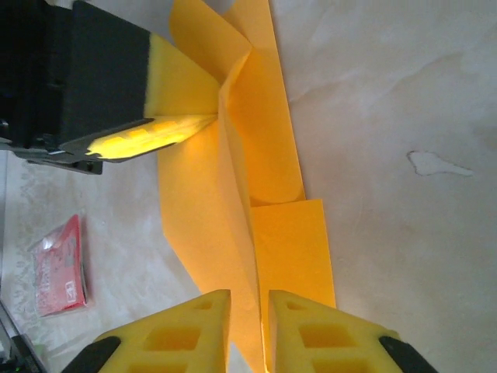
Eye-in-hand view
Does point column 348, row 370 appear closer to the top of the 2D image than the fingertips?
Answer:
no
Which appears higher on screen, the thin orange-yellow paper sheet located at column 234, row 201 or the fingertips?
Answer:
the thin orange-yellow paper sheet located at column 234, row 201
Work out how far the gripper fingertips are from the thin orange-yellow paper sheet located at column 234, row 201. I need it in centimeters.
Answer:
5.4 cm
